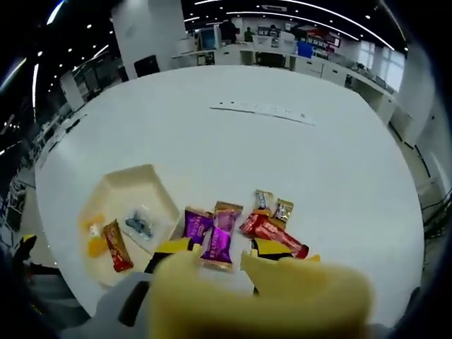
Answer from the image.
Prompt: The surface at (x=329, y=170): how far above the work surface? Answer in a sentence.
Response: Its height is 0.000 meters.

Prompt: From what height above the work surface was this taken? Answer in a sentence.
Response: It's 0.194 meters up.

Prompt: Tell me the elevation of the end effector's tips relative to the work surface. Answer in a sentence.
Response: The drop is 0.059 meters.

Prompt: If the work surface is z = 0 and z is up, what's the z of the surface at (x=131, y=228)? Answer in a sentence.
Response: It's 0.016 meters up.

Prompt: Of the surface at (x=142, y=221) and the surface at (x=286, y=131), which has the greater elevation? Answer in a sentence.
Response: The surface at (x=142, y=221) is higher.

